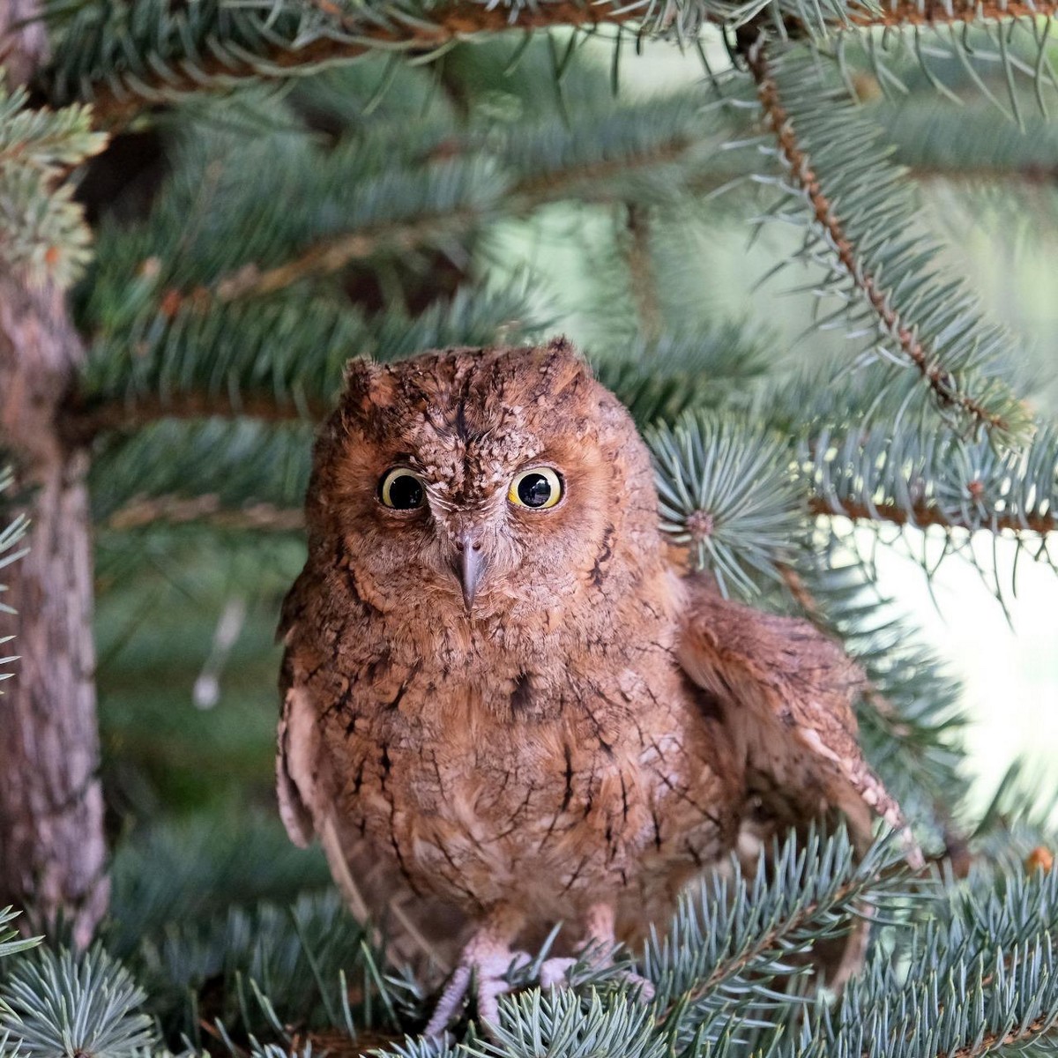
The owl has a depth from the camera of thirty-six centimetres.
The real width of the owl is roughly ten centimetres.
